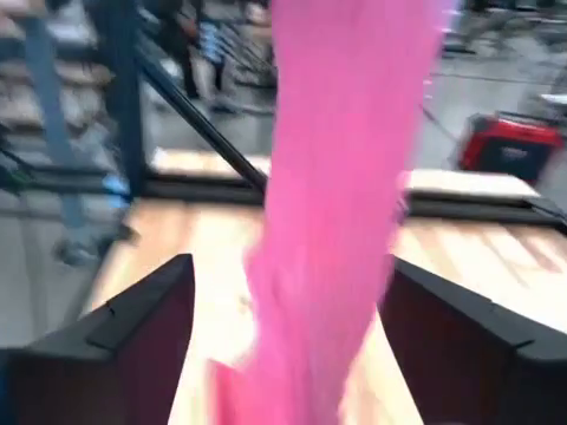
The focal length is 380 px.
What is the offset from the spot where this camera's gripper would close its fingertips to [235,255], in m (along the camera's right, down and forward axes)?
(-0.070, 0.043, 0.430)

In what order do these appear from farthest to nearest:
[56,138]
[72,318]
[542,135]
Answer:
[542,135] → [56,138] → [72,318]

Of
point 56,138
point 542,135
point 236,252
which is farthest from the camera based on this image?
point 542,135

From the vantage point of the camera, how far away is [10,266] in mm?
1463

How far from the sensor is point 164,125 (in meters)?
2.804

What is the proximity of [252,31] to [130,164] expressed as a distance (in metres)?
1.590

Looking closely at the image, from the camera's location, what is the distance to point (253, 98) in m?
3.342

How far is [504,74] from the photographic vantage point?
14.673ft

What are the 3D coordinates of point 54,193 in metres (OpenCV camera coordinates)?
(-0.388, -0.033, 0.616)

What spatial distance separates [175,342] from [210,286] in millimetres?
414

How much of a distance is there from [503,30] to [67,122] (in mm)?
5221

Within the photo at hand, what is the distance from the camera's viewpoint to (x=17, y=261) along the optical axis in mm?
1485

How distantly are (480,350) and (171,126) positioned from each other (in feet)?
9.656

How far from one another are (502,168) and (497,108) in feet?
4.861

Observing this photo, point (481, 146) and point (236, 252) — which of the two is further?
point (481, 146)

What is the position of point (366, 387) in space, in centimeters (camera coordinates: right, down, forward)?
(8.4, 17.9, 39.8)

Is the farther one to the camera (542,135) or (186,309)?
(542,135)

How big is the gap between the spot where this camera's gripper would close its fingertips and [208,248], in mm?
450

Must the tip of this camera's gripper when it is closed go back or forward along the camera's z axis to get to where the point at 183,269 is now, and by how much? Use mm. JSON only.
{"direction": "back", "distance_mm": 20}

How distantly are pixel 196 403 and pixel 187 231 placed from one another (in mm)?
269

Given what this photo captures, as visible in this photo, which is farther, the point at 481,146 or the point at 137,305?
the point at 481,146

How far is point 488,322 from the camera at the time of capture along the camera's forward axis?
7.0cm

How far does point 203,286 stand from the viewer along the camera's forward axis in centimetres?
48.5

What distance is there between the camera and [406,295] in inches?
3.60

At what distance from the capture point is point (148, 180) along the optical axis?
63.0 centimetres

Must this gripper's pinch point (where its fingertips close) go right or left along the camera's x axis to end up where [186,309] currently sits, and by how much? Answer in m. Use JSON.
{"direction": "left", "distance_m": 0.025}

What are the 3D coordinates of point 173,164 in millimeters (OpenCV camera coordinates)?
(-212, -92, 718)
